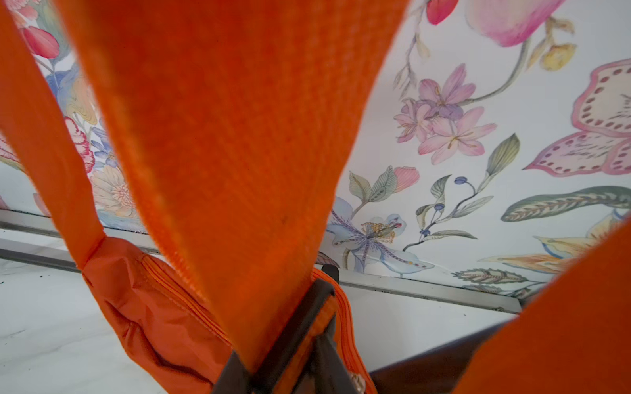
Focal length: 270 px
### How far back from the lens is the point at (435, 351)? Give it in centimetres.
15 centimetres

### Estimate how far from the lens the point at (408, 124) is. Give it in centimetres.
27 centimetres

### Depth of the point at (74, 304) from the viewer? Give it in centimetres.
32 centimetres

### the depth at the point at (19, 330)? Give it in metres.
0.29 metres

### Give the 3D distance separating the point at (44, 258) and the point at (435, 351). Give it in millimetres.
500 millimetres

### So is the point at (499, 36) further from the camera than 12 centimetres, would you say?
Yes

